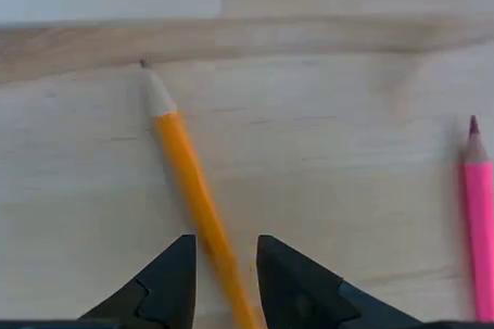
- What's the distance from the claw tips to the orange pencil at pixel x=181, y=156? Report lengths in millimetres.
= 34
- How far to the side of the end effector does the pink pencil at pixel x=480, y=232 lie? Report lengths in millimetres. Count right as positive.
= 93
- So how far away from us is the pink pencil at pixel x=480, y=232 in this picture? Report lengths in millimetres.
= 128
